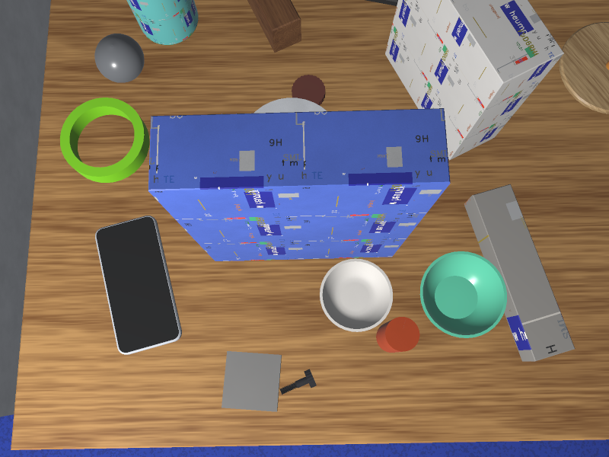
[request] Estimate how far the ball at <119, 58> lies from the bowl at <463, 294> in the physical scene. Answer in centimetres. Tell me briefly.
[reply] Somewhere around 47.6 centimeters.
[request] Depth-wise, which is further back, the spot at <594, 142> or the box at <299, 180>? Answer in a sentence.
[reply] The spot at <594, 142> is the farther one.
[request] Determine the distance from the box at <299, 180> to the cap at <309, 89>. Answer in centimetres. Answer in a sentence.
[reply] It comes to 34.0 centimeters.
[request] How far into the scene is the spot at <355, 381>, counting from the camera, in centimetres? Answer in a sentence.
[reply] The depth is 63.7 centimeters.
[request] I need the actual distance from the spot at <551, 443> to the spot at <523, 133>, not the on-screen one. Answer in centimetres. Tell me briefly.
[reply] Roughly 89.1 centimeters.
